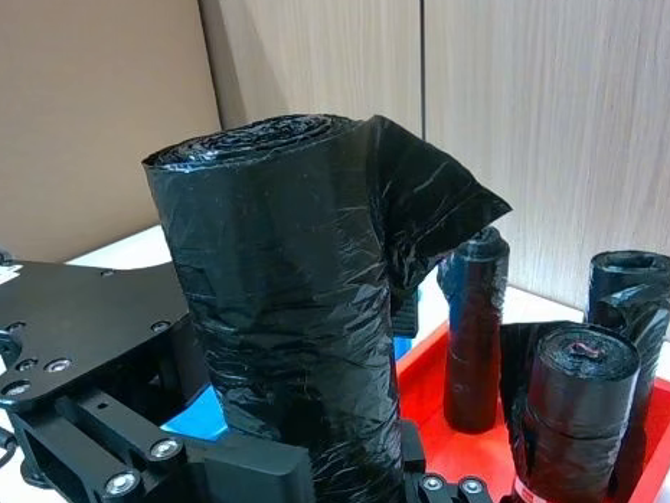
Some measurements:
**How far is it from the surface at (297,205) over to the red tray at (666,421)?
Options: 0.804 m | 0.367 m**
0.367 m

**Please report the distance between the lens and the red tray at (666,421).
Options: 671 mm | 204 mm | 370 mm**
370 mm

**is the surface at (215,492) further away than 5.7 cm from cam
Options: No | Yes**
Yes

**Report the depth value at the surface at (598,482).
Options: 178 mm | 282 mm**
282 mm

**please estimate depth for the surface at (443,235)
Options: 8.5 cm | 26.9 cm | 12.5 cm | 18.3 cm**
12.5 cm

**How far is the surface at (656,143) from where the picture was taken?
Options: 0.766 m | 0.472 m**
0.472 m

